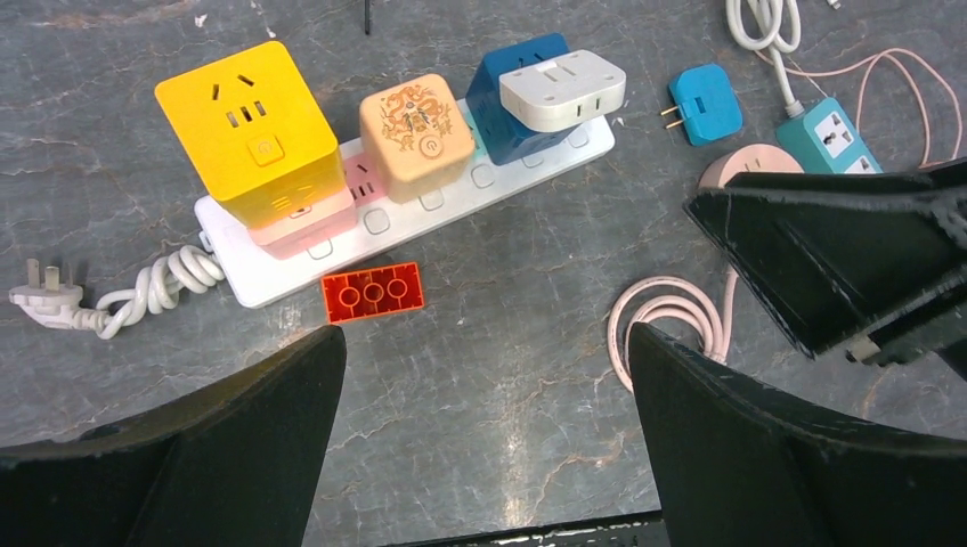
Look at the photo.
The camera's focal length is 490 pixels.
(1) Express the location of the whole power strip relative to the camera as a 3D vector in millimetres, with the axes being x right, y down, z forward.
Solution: (-146, 2, 320)
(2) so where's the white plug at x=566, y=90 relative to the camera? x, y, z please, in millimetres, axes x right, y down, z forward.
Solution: (42, -103, 274)
